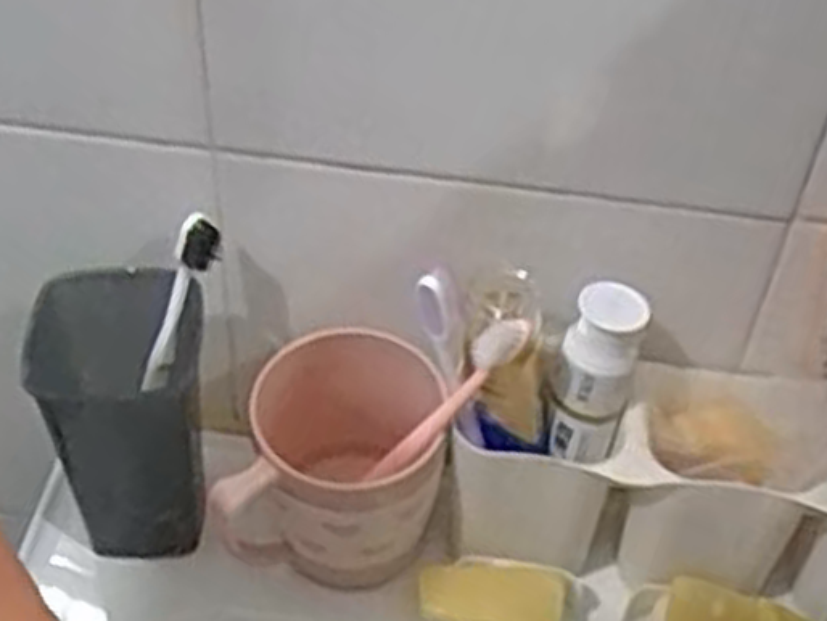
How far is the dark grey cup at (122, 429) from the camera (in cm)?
59.7
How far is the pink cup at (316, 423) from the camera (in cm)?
59.4
